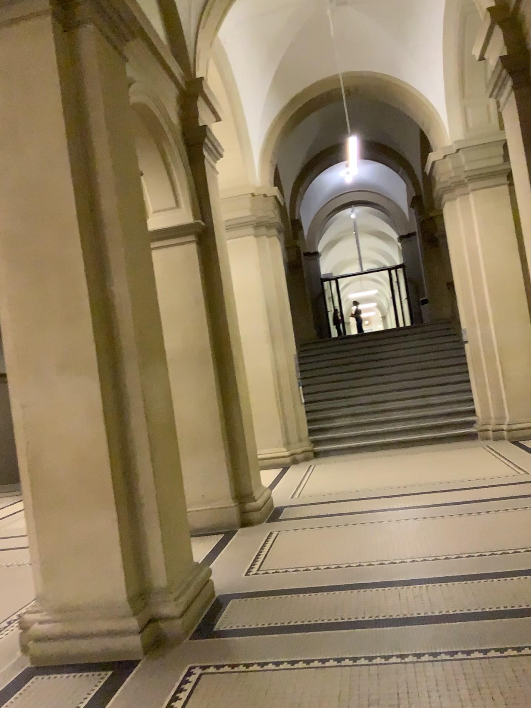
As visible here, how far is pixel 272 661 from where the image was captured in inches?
123

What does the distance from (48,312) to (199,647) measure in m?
2.17

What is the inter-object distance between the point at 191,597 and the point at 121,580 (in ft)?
1.61

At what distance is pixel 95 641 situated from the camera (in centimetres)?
349

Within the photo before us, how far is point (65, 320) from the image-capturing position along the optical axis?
3669mm

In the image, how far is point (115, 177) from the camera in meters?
3.95

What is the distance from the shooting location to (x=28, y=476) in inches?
147

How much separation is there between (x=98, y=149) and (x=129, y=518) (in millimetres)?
2369

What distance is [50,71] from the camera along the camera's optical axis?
370 centimetres

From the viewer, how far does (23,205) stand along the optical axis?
12.3 feet

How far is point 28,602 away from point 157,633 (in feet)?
3.24

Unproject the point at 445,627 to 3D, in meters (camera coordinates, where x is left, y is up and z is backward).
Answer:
(-0.97, -1.47, -3.23)

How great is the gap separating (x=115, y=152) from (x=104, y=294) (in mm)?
992

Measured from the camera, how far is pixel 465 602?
138 inches

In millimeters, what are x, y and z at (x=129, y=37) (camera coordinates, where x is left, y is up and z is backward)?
(1009, 2347, -4394)

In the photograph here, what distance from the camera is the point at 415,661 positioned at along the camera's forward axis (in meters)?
2.93

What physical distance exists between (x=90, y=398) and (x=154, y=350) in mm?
539

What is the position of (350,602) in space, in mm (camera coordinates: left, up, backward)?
(-528, -1545, -3728)
